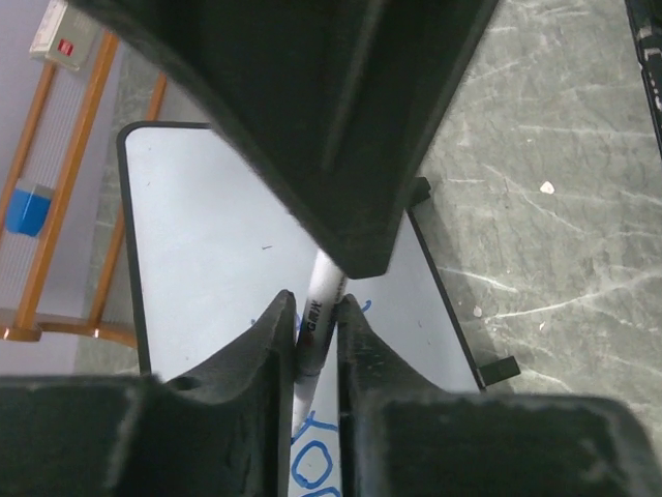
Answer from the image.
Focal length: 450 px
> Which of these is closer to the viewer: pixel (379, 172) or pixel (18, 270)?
pixel (379, 172)
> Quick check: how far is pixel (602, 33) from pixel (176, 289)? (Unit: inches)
14.2
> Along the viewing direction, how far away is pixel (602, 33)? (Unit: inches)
13.2
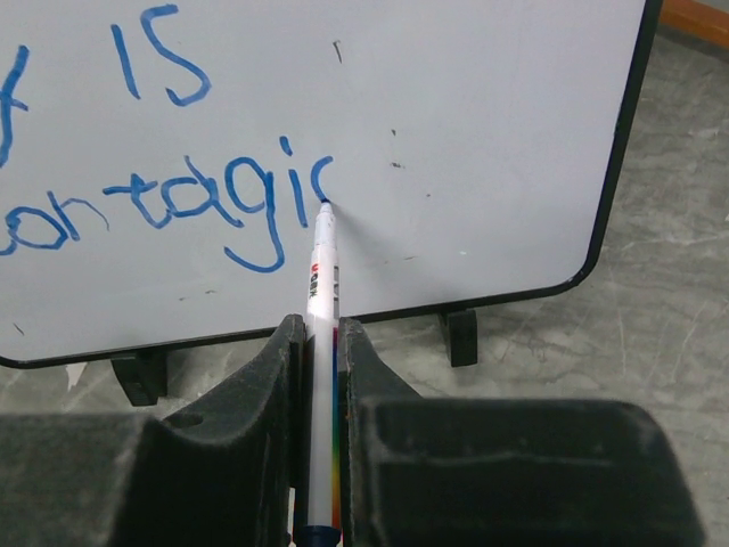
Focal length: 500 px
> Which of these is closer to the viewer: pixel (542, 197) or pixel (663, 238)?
pixel (542, 197)
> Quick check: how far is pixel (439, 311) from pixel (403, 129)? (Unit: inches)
3.8
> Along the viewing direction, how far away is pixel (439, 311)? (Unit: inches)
9.5
